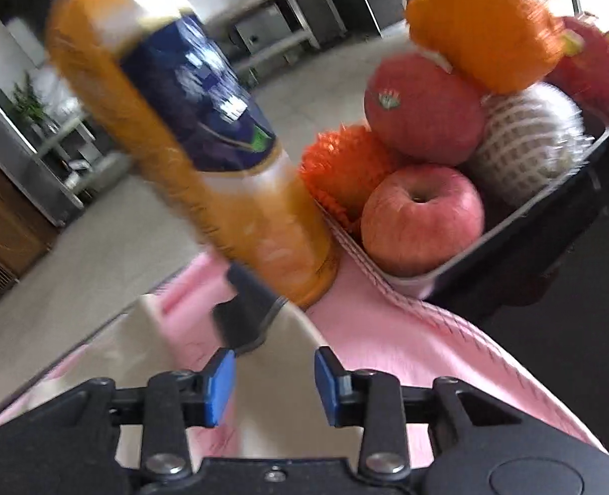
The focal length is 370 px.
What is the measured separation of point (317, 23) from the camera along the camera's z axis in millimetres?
1833

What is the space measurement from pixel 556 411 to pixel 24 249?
2361 mm

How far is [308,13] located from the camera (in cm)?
178.0

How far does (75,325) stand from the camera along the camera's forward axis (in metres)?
1.189

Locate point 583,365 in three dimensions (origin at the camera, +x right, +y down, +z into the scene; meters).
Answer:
(0.167, 0.065, 0.166)

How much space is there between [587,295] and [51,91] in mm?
2337

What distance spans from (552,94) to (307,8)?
197.2cm

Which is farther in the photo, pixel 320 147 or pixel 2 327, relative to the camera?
pixel 2 327

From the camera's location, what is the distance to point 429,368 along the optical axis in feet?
0.692

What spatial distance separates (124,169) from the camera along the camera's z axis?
2.001 m

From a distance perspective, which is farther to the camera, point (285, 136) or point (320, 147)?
point (285, 136)

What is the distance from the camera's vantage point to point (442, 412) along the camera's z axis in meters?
0.076

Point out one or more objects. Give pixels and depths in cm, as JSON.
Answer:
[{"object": "orange drink bottle", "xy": [189, 131], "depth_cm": 18.6}, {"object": "cream sleeve", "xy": [274, 362], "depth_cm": 22.9}]

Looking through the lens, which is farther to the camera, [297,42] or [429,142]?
[297,42]

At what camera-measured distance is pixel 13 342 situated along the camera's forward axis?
136.8 cm

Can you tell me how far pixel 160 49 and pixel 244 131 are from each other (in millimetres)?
70

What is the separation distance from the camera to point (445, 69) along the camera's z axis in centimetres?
21.6

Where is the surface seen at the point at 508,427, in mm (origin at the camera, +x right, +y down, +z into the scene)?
(43, 36, 62)
